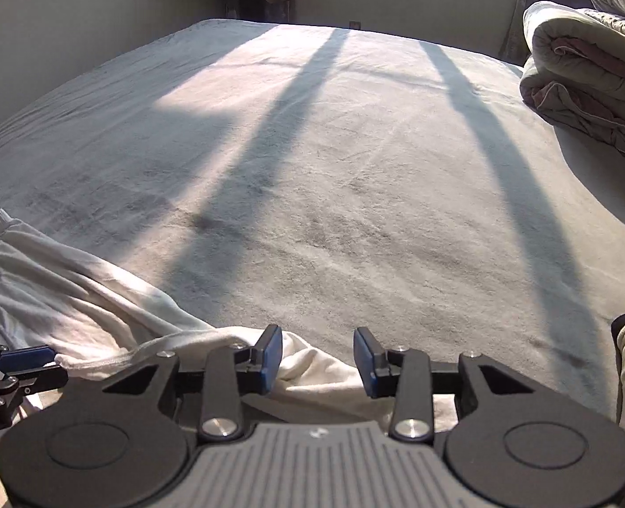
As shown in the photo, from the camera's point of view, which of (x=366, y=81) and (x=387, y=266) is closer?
(x=387, y=266)

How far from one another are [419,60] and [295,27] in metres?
0.660

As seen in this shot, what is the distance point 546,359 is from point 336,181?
0.897 ft

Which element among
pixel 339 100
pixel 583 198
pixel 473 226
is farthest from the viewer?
pixel 339 100

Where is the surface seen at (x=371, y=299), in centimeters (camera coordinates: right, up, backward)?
(4.6, -3.5, -25.0)

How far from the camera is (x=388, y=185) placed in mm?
347

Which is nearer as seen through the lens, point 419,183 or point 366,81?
point 419,183

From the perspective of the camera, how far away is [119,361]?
0.680 feet

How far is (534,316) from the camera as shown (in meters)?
0.229

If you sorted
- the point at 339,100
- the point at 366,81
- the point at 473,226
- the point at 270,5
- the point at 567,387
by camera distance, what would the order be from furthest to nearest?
the point at 270,5 > the point at 366,81 > the point at 339,100 > the point at 473,226 > the point at 567,387

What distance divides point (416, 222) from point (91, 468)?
0.310 metres

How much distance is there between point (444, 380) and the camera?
82mm

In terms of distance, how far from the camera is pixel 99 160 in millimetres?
409

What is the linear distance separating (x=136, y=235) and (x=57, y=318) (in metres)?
0.118

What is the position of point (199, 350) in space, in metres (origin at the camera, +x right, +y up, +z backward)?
(-0.066, -0.056, -0.177)

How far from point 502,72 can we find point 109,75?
49.08 inches

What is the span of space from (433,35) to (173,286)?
2.257 metres

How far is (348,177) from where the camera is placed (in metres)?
0.359

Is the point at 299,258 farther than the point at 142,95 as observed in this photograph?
No

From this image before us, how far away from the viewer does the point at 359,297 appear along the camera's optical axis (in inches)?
9.88

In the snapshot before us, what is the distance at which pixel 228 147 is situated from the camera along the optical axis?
0.411m

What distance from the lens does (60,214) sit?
329mm

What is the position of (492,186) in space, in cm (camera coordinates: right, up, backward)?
(21.8, 8.2, -35.1)
